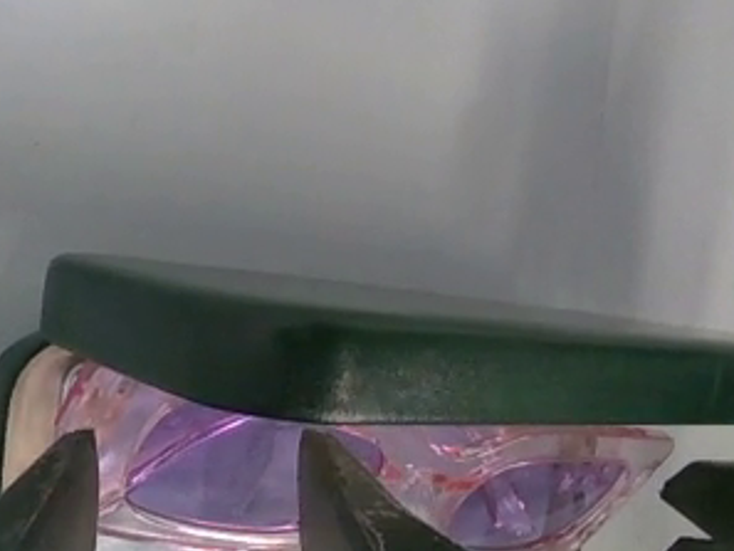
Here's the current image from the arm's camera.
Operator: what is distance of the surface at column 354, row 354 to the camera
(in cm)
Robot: Estimated at 11.6 centimeters.
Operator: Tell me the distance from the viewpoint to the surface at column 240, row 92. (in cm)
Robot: It's about 20.5 centimeters away.
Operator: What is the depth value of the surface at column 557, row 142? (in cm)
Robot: Around 27.9 centimeters.
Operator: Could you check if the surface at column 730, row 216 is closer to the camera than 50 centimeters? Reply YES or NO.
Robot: YES.
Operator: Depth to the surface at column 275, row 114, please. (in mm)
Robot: The surface at column 275, row 114 sits about 211 millimeters away.
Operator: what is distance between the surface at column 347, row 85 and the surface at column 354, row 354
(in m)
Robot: Around 0.122 meters.
